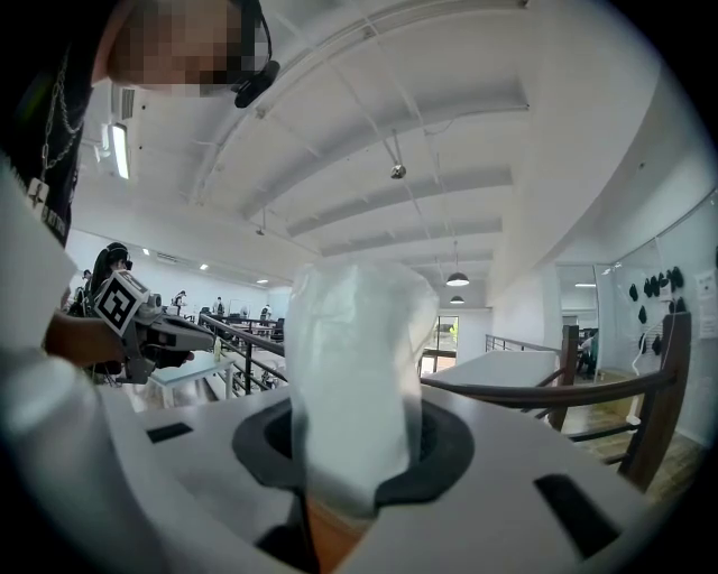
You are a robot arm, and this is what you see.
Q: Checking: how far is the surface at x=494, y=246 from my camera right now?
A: Close to 152.9 inches.
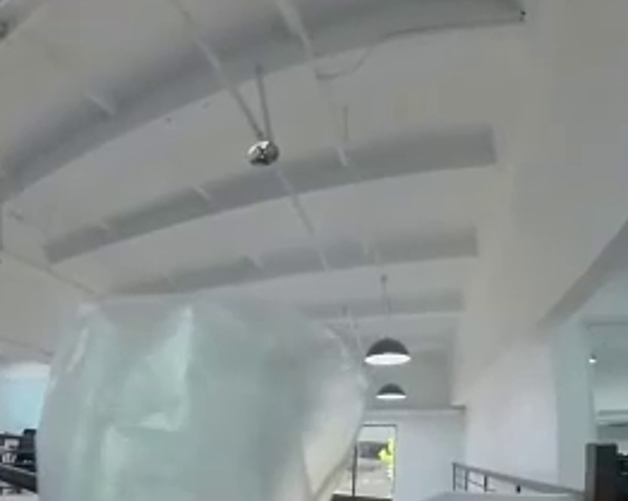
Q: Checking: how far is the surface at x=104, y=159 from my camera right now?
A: Close to 117.8 inches.
